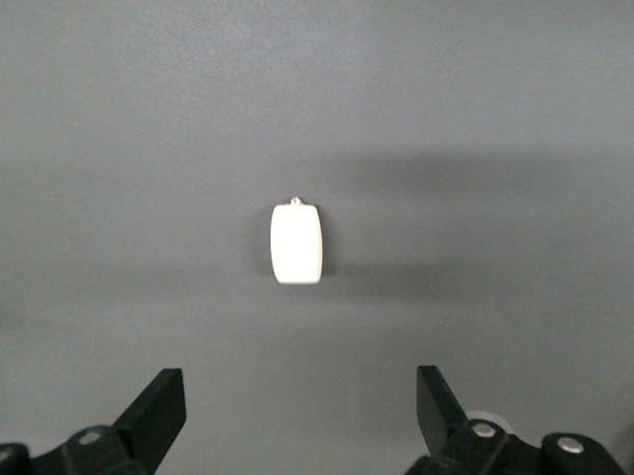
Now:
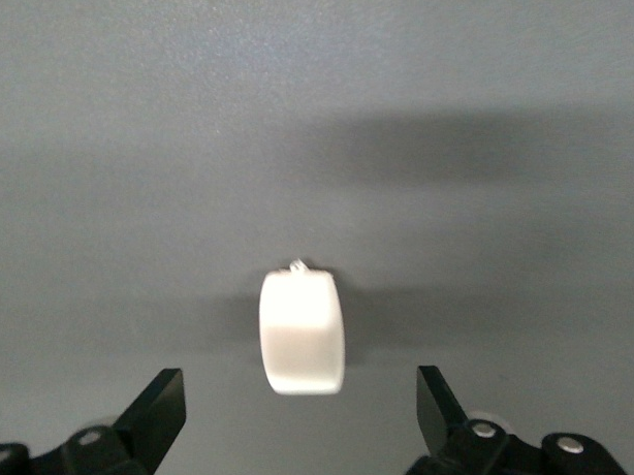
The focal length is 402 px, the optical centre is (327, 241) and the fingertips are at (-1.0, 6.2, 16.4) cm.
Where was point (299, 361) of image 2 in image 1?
[295, 261]
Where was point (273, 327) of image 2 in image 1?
[278, 237]
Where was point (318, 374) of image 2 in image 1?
[307, 270]
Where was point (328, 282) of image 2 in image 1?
[315, 211]
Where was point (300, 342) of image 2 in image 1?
[296, 248]
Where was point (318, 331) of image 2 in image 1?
[308, 241]
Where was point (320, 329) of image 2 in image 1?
[309, 240]
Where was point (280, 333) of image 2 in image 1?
[283, 240]
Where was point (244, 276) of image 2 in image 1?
[255, 209]
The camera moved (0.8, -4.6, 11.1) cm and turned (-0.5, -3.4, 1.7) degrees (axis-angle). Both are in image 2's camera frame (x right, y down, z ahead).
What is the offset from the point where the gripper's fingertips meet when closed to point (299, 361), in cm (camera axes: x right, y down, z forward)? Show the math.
In image 1: (295, 261)
Lens distortion: small
Corrected for the turn = (295, 261) rotated by (0.5, 3.4, -1.7) degrees = (319, 258)
Shift in y = 258 - 361 = -103 px
Pixels from centre = 258 - 241 = 17 px
Depth = (focal length · move down - pixels from centre · move ahead) / shift = (402 · (-4.6) - 17 · 11.1) / (-103) = (-1849.2 - 188.7) / (-103) = -2037.9 / (-103) = 19.8 cm
Right of the camera = (x - centre x) · depth / focal length = (299 - 327) · 19.8 / 402 = -1.4 cm
Down from the camera = (y - centre y) · depth / focal length = (361 - 241) · 19.8 / 402 = 5.9 cm
Offset = (right, down, depth) - fingertips = (-1.4, 5.9, 19.8) - (-1.0, 6.2, 16.4) = (-0.4, -0.3, 3.4) cm
Between the fingers? no
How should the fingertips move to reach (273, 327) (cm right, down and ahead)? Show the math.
In image 1: (278, 237)
Lens distortion: small
Corrected for the turn = (278, 237) rotated by (0.5, 3.4, -1.7) degrees = (302, 235)
Shift in y = 235 - 327 = -92 px
Pixels from centre = 235 - 241 = -6 px
Depth = (focal length · move down - pixels from centre · move ahead) / shift = (402 · (-4.6) - (-6) · 11.1) / (-92) = (-1849.2 - (-66.6)) / (-92) = -1782.6 / (-92) = 19.4 cm
Right of the camera = (x - centre x) · depth / focal length = (273 - 327) · 19.4 / 402 = -2.6 cm
Down from the camera = (y - centre y) · depth / focal length = (327 - 241) · 19.4 / 402 = 4.2 cm
Offset = (right, down, depth) - fingertips = (-2.6, 4.2, 19.4) - (-1.0, 6.2, 16.4) = (-1.6, -2.0, 3.0) cm
Between the fingers? no
